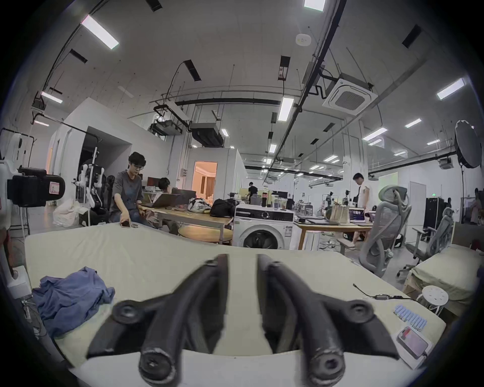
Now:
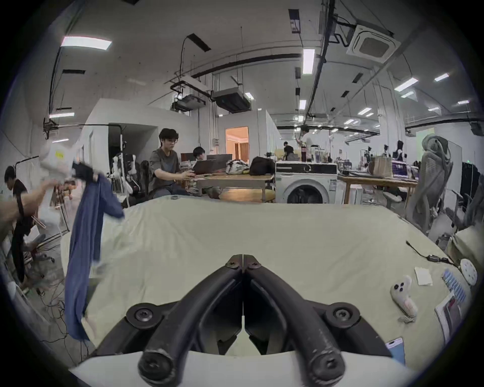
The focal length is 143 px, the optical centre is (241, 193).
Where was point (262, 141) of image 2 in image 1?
[229, 178]
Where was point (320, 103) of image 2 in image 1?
[289, 148]
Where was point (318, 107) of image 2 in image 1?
[287, 152]
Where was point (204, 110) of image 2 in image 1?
[179, 138]
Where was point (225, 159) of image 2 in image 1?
[188, 196]
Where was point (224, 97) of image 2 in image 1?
[200, 130]
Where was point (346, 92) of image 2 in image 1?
[315, 139]
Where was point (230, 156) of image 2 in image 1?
[194, 193]
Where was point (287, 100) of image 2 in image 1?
[259, 142]
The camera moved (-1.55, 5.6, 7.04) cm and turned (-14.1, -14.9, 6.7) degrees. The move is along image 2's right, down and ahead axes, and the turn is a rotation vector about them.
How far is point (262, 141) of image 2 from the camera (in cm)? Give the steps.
Match in image 1: (229, 178)
Lens distortion: small
Corrected for the turn = (229, 178) rotated by (14.1, 14.9, -6.7) degrees = (263, 140)
Disparity in x = 263 - 262 = 1 px, too small to triangulate
Depth by eye ≈ 595.0 cm
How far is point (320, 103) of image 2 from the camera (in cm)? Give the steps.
Match in image 1: (289, 148)
Lens distortion: too large to triangulate
Depth by eye ≈ 646.1 cm
